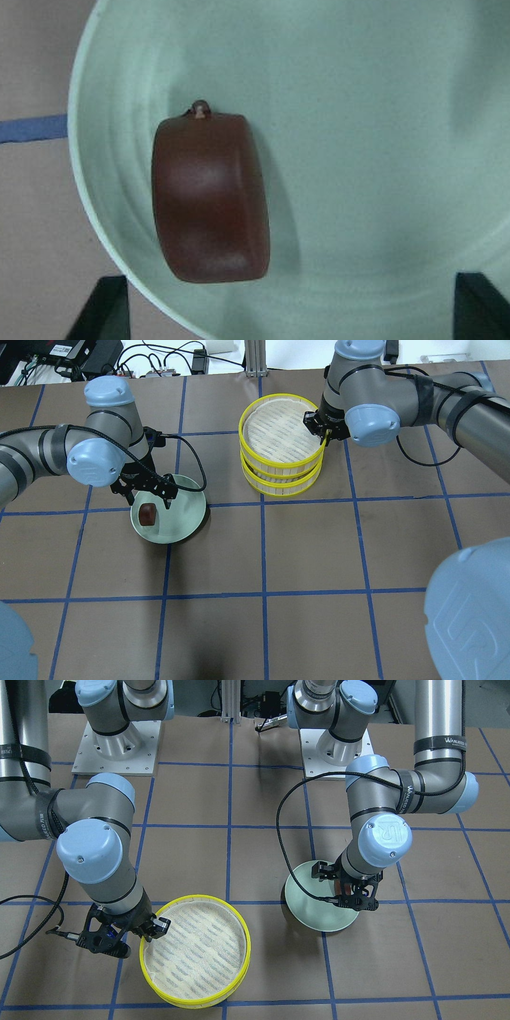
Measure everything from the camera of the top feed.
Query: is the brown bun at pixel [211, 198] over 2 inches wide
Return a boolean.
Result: False
